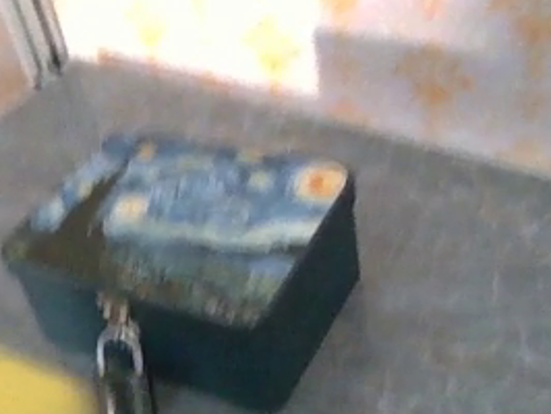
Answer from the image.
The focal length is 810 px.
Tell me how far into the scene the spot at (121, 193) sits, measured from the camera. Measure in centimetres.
47.5 centimetres
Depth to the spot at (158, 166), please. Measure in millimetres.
491 millimetres
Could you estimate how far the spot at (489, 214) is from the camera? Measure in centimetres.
52.9 centimetres
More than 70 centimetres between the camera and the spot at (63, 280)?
no
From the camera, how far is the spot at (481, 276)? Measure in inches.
19.2 inches
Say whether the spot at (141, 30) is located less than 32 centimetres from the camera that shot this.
no
